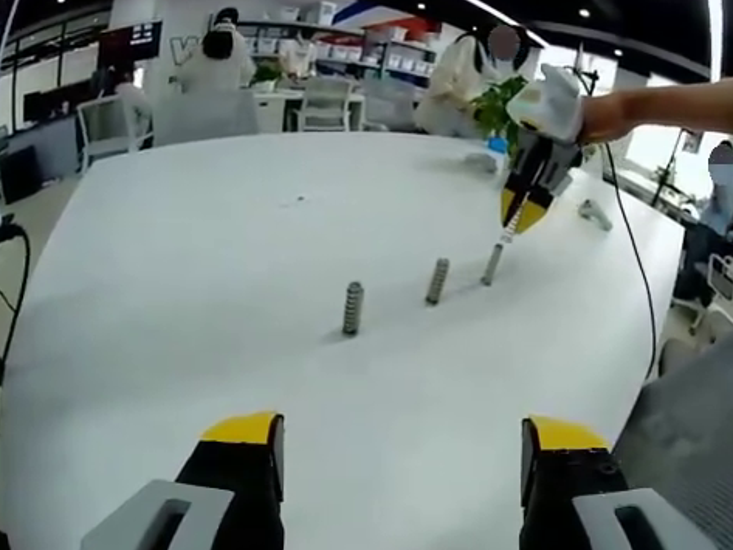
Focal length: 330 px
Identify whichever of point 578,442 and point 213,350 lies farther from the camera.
Point 213,350
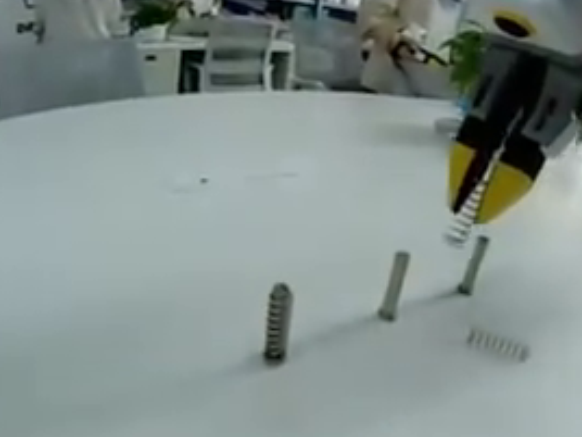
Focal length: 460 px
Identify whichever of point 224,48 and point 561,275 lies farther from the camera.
Point 224,48
